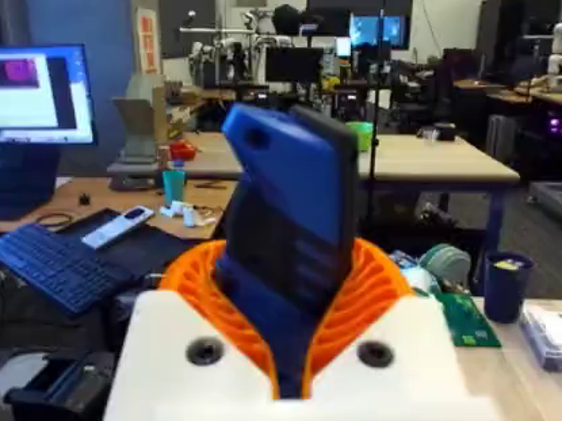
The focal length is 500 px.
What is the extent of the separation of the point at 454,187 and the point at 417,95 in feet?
9.879

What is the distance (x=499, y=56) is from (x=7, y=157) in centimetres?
456.3

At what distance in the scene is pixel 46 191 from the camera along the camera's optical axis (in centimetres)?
177.5

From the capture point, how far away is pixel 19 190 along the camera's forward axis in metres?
1.790

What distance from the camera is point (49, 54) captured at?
5.424 feet

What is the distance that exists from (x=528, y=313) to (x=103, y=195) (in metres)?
1.423

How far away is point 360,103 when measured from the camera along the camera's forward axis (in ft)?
12.739

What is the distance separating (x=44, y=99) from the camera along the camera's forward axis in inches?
66.96

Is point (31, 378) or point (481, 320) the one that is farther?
point (481, 320)

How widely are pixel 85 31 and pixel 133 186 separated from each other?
968 millimetres

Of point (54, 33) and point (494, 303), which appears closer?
point (494, 303)

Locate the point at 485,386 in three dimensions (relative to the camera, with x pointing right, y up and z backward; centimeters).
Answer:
(27.6, -23.8, -66.9)

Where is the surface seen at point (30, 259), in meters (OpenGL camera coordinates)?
(-0.525, -0.102, -1.030)

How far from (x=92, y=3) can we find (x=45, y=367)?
228.6 centimetres

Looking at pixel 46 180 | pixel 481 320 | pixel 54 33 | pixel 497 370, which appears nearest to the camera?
pixel 497 370

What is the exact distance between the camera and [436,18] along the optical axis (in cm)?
512.0

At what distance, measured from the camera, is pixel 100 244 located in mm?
1123

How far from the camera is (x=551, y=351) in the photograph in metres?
0.705

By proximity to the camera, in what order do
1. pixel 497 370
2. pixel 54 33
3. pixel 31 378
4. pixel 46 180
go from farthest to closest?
1. pixel 54 33
2. pixel 46 180
3. pixel 497 370
4. pixel 31 378

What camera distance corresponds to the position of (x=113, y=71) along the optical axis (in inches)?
93.35

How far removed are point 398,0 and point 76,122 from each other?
4113mm

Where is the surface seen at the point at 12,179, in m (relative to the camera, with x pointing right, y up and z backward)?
(-0.973, 0.113, -1.786)

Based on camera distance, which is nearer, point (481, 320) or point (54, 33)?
point (481, 320)
